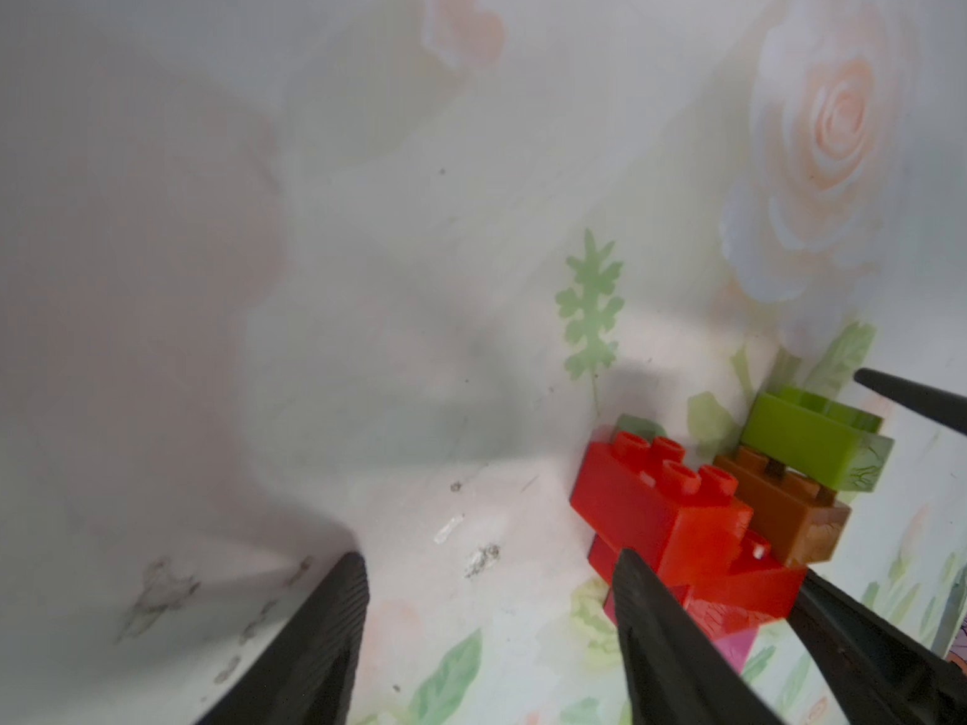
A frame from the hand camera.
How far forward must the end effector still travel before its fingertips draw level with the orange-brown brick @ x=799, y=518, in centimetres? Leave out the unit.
2.9

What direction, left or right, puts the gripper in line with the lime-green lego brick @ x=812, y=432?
right

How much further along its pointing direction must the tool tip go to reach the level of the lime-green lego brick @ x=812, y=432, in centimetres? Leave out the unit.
4.9

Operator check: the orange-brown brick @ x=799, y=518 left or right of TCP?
right

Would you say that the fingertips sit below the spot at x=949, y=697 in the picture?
no

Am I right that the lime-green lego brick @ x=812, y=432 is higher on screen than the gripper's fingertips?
yes

